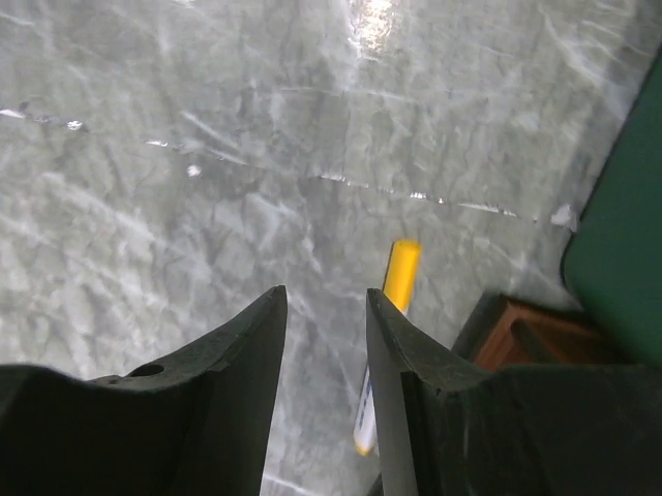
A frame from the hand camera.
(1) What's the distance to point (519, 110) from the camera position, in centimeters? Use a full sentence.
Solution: From the viewpoint of this photo, point (519, 110) is 16.0 cm away.
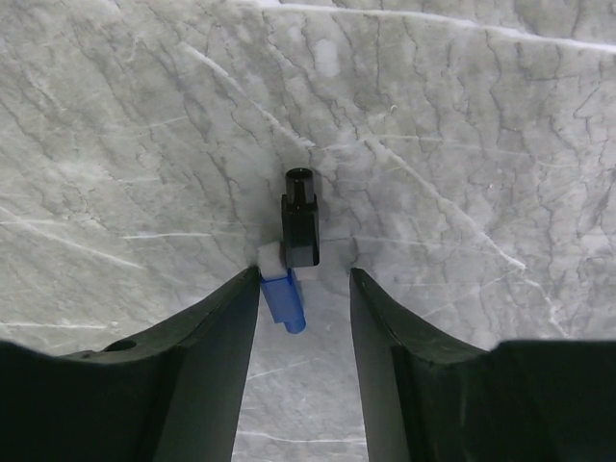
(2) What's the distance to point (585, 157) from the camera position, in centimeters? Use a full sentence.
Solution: From the viewpoint of this photo, point (585, 157) is 13.1 cm away.
